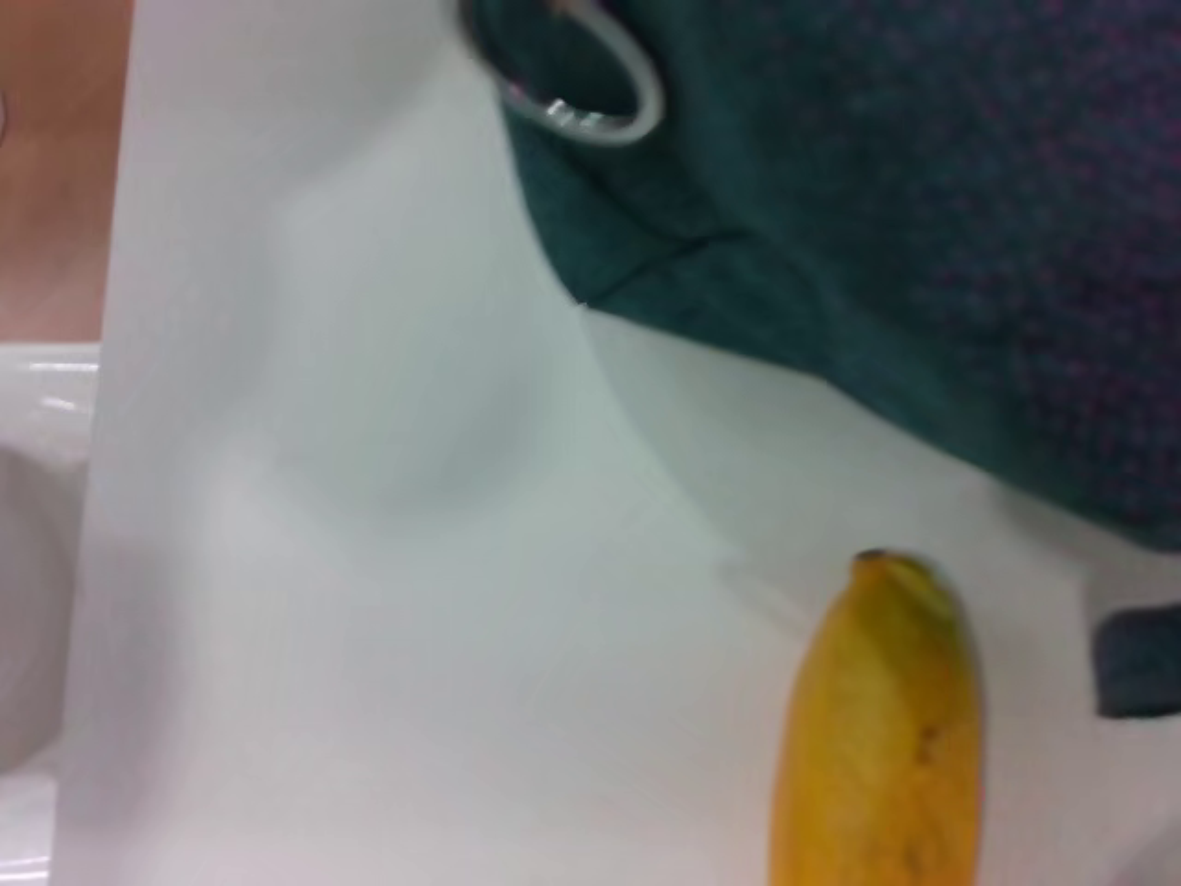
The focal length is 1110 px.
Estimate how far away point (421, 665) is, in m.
0.242
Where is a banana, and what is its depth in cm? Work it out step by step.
Location: (882, 742)
Endpoints: (788, 718), (979, 722)
Size in the image = sqrt((979 - 788)^2 + (722 - 718)^2) = 191 px
Real size ≈ 3.7 cm
Depth = focal length * real size / size in the image = 1110 * 3.7 / 191 = 21.5 cm
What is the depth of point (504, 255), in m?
0.258
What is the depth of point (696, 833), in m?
0.234
